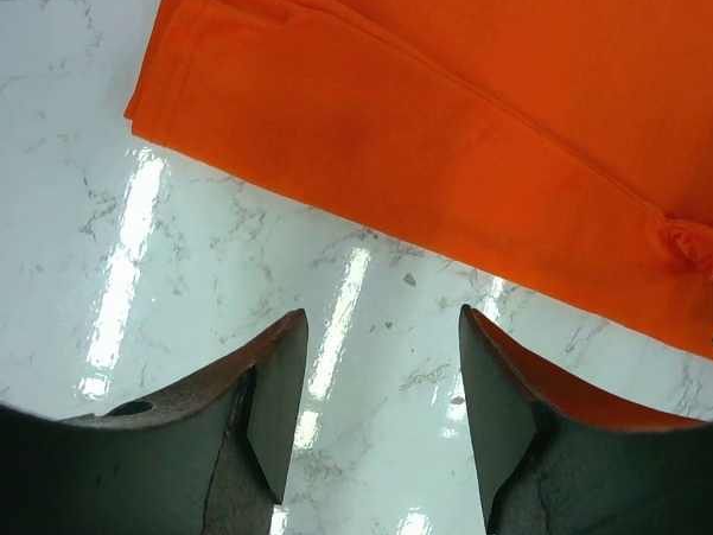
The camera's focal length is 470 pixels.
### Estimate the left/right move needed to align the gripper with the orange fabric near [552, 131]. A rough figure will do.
Measured sideways from the fingers, the position of the orange fabric near [552, 131] is 12 centimetres to the right.

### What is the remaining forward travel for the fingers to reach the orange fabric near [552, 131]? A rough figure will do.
Ignoring sideways offset, the orange fabric near [552, 131] is ahead of the fingertips along the gripper's axis by 20 centimetres.

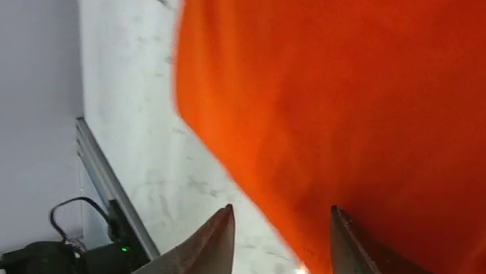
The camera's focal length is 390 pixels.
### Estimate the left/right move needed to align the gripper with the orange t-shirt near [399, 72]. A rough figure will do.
Measured sideways from the fingers, the position of the orange t-shirt near [399, 72] is 4 centimetres to the right.

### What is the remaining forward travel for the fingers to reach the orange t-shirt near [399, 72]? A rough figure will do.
Ignoring sideways offset, the orange t-shirt near [399, 72] is ahead of the fingertips along the gripper's axis by 4 centimetres.

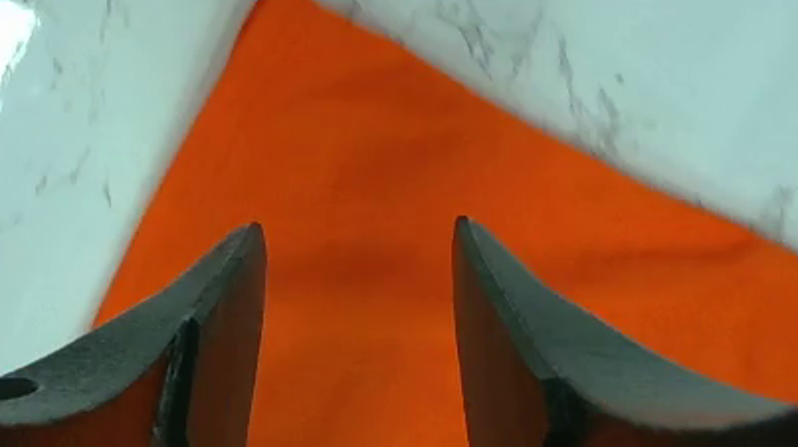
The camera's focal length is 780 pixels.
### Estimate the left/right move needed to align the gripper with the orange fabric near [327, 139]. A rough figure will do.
Measured sideways from the fingers, the position of the orange fabric near [327, 139] is 1 centimetre to the left.

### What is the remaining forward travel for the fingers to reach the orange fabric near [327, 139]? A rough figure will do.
Ignoring sideways offset, the orange fabric near [327, 139] is ahead of the fingertips along the gripper's axis by 10 centimetres.

